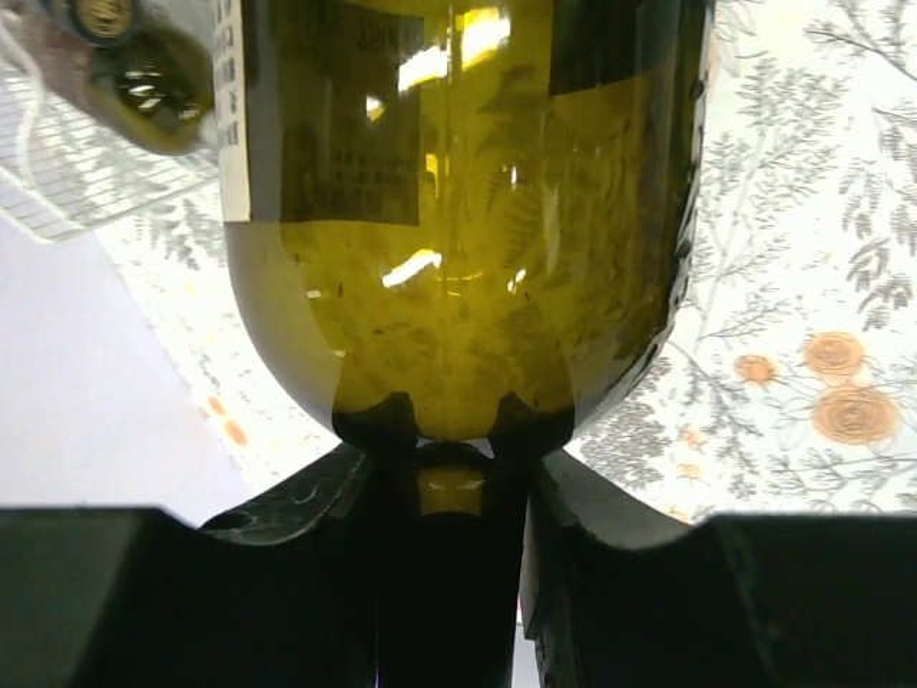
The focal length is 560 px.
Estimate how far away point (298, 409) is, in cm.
57.5
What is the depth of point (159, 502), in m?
0.630
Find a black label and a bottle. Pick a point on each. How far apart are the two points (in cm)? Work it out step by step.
Black label: pixel (606, 42), depth ≈ 6.9 cm
Bottle: pixel (460, 178), depth ≈ 7.0 cm
Difference across the image ≈ 2.5 cm
Depth difference = 7.0 - 6.9 = 0.1 cm
Straight-line distance = √(difference across the image² + depth difference²) = √(2.5² + 0.1²) = 2.5 cm
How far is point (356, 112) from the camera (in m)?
0.069
